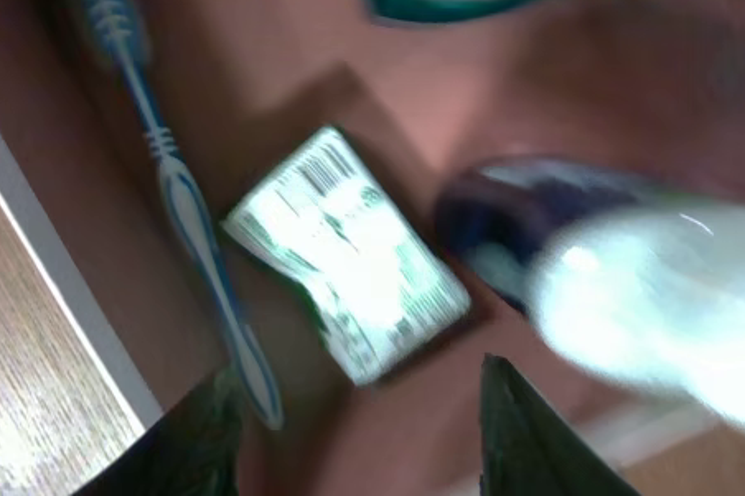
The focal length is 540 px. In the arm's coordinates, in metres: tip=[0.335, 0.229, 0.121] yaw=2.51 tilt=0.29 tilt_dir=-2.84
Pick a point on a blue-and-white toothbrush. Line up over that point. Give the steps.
Blue-and-white toothbrush: pixel (107, 18)
Where the gripper would land: (292, 243)
Error right in the picture ≈ -0.061 m
Error up in the picture ≈ 0.077 m
Picture right, in the arm's axes = (cos(yaw), sin(yaw)) = (cos(2.51), sin(2.51)) = (-0.807, 0.590)
Picture up, in the arm's axes = (-sin(yaw), cos(yaw)) = (-0.590, -0.807)
Move = error right · picture right + error up · picture up = -0.061 · (-0.807, 0.590) + 0.077 · (-0.590, -0.807) = (0.004, -0.098) m
New position = tip + move = (0.335, 0.229) + (0.004, -0.098) = (0.339, 0.131) m
Length of the move = √(0.004² + (-0.098)²) = 0.098 m
Lined up before the move (within 0.02 m)? 0.098 ≥ 0.02, so no
